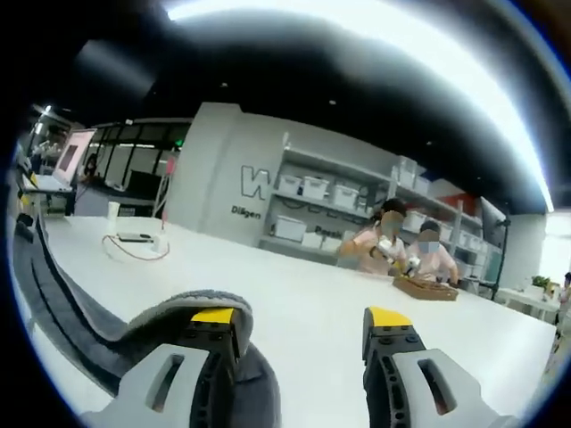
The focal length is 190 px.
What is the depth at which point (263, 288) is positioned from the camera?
1.678 feet

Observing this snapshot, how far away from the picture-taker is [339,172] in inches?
102.30

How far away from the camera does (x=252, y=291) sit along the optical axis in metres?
0.468

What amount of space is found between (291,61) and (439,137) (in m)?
2.285

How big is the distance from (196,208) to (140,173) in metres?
1.748

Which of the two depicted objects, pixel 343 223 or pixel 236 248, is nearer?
pixel 236 248

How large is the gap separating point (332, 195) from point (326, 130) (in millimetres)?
1325

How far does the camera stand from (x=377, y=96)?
1.799m

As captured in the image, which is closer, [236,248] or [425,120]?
[236,248]

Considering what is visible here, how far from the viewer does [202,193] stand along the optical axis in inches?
97.73

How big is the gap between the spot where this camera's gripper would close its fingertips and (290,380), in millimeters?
167

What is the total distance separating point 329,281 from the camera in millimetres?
752

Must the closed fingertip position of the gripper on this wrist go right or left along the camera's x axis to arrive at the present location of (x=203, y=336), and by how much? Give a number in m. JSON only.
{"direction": "left", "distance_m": 0.055}

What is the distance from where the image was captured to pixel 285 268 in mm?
800

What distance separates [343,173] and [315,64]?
5.087 feet

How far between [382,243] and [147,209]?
3.122 meters

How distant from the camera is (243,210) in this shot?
2721mm

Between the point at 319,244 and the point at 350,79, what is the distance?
2080 mm

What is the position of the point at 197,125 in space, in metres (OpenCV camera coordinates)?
(-1.601, -1.559, 2.449)

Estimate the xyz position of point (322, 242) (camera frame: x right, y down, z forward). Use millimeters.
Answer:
(324, 268, 2379)

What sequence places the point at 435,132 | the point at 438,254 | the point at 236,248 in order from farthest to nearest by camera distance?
1. the point at 435,132
2. the point at 438,254
3. the point at 236,248

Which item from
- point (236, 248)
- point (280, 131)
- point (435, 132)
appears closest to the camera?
point (236, 248)

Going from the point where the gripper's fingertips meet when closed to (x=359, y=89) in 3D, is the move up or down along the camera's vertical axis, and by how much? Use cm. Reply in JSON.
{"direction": "up", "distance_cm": 165.7}

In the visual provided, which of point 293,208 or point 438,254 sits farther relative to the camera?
point 293,208

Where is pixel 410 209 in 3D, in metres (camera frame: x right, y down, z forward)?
(1.987, -0.224, 2.875)

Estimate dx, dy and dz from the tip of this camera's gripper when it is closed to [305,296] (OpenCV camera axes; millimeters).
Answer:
(14, 166, 403)

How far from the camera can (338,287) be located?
2.262 feet
